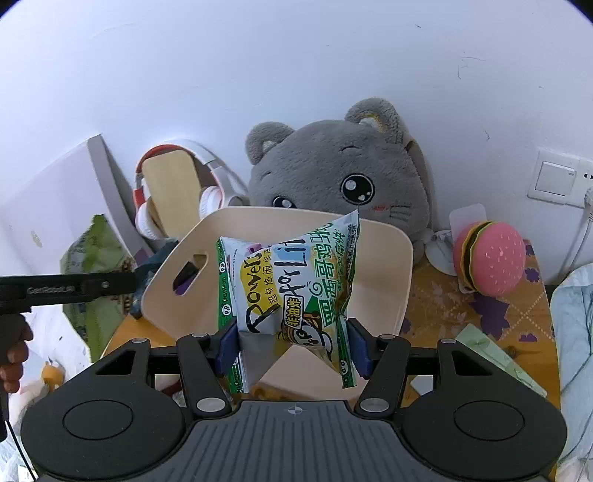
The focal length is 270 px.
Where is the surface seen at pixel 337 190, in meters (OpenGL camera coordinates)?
(0.055, 0.091, -0.346)

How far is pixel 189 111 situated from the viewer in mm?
380

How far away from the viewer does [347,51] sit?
0.263 m

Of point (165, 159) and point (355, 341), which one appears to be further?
point (165, 159)

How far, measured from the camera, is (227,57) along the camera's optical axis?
0.299 meters

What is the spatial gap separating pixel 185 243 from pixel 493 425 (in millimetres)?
395

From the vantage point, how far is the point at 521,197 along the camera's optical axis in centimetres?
32.2

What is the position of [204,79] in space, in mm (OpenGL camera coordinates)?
(-134, 271, -332)

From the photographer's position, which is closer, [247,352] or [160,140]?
[247,352]

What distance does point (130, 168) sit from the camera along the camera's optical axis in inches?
19.97

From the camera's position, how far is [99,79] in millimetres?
342

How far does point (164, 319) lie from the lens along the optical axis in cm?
33.9

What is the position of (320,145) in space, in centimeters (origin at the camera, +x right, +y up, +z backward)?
(3.2, 14.5, -32.7)

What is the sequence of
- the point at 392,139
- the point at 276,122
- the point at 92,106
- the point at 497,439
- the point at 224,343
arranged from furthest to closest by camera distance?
the point at 92,106 > the point at 276,122 > the point at 392,139 > the point at 224,343 > the point at 497,439

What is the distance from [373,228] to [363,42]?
0.233 metres

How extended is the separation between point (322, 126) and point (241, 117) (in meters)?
0.133

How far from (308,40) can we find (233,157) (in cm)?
23.2

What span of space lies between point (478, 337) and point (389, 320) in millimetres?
127

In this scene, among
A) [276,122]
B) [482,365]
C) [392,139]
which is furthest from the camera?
[276,122]

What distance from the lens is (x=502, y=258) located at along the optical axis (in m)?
0.254

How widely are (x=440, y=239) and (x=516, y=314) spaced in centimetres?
17.5

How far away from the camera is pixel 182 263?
1.235 ft
